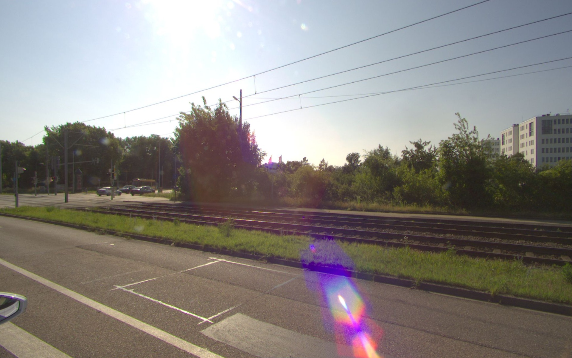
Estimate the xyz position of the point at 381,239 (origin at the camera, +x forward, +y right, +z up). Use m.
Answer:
(9.73, 3.17, -1.74)

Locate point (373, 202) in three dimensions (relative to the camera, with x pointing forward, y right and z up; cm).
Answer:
(2195, 653, -131)

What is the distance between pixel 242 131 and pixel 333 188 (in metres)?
12.5

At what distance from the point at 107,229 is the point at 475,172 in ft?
63.4

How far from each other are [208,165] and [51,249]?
83.1ft

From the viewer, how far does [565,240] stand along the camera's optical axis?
340 inches

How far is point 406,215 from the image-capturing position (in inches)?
650

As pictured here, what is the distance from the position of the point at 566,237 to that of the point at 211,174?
94.1 ft

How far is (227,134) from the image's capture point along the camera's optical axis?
94.5 feet

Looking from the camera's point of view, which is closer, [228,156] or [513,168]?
[513,168]

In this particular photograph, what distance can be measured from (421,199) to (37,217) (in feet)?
74.0

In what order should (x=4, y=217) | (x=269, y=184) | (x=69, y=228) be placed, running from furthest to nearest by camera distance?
(x=269, y=184)
(x=4, y=217)
(x=69, y=228)

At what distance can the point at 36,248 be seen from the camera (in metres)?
7.19

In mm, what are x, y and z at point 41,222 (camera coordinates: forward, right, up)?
(12491, -10459, -1554)

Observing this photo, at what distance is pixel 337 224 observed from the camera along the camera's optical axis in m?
13.0

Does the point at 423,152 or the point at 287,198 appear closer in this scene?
the point at 287,198

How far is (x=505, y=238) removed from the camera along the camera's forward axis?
9476 mm

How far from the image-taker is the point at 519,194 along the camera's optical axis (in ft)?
54.6

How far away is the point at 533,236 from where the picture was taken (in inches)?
400

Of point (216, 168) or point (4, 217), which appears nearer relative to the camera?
point (4, 217)

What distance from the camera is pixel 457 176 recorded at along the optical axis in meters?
18.4

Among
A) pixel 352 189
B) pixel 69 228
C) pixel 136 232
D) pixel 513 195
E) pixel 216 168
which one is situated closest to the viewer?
pixel 136 232

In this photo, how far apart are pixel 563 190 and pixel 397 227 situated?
11.2 m
